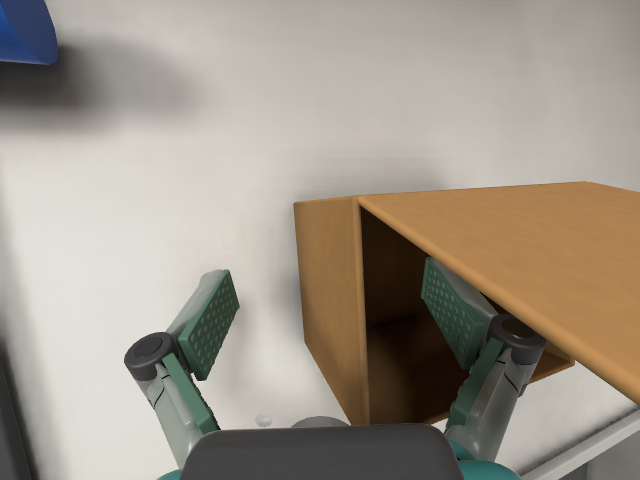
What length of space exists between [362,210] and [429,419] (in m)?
0.125

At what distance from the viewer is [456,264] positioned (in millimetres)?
52

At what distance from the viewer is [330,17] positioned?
167mm

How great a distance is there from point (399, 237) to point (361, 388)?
12.4 centimetres

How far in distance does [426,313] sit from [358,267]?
0.494ft

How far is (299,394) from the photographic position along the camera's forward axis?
19.0 centimetres

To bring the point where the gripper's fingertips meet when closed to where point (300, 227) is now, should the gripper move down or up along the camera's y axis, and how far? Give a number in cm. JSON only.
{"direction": "up", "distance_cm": 2.9}

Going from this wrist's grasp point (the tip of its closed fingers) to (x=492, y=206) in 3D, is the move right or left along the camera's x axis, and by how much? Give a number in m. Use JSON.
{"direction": "right", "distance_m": 0.052}

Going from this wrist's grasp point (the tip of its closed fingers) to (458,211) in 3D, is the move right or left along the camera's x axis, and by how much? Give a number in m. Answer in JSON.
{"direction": "right", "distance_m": 0.038}

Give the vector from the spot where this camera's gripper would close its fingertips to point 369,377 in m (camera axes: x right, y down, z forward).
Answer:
(0.023, 0.053, 0.006)

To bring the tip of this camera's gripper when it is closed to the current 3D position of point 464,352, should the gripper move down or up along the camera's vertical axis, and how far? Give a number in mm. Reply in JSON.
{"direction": "down", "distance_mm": 20}

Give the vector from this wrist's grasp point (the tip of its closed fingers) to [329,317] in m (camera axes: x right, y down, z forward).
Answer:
(0.001, 0.016, -0.009)

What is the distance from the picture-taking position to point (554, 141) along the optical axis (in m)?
0.249

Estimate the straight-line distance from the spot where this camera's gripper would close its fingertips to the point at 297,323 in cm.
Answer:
6.4

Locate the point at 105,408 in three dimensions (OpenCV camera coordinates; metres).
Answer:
(-0.124, 0.097, 0.150)

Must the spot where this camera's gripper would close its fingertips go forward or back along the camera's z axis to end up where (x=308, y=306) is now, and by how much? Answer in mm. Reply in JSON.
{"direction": "forward", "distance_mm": 28}

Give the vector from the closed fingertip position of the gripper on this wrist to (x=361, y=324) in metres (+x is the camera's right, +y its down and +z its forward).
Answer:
(0.011, 0.009, -0.040)

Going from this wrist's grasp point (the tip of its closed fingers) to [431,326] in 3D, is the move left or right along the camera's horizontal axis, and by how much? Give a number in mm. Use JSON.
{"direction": "right", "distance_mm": 78}

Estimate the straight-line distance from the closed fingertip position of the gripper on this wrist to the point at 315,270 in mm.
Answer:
10

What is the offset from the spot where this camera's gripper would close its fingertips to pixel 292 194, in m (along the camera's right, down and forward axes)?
(-0.022, -0.052, 0.037)
